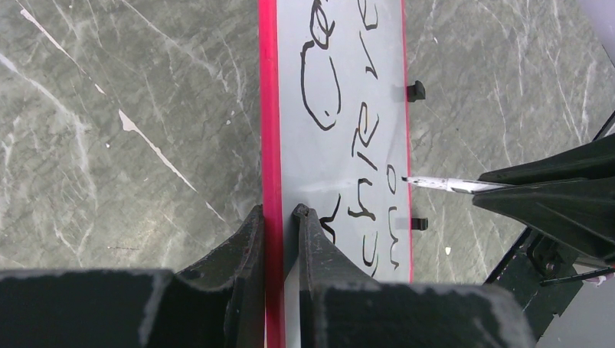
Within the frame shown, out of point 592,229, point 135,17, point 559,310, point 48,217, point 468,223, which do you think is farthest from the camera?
point 559,310

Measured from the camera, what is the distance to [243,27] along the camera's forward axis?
1.105ft

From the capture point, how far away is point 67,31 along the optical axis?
0.285m

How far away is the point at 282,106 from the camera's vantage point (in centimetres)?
13.3

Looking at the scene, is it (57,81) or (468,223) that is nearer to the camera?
(57,81)

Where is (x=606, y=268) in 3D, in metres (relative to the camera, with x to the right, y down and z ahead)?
(0.434, 0.138, 0.484)

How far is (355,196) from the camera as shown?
0.681ft

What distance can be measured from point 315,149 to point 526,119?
17.08 inches

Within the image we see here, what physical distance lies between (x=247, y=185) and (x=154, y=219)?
0.305 ft

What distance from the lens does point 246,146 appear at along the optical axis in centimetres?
33.5

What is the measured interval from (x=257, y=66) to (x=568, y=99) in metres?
0.466

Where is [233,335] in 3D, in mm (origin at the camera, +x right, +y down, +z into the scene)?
(-15, 32, 65)

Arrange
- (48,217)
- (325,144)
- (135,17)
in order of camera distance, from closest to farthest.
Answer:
(325,144)
(48,217)
(135,17)

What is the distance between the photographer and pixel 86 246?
28.6 cm

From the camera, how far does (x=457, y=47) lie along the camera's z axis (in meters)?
0.428

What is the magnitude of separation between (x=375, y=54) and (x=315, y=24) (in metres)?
0.107

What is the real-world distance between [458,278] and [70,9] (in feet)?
1.660

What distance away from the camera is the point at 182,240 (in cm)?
31.3

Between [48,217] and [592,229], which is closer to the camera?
[592,229]

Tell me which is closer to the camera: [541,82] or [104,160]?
[104,160]

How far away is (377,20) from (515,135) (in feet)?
1.006

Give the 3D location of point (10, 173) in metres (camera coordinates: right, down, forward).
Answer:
(-0.249, -0.001, 0.269)

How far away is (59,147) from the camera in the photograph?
281mm
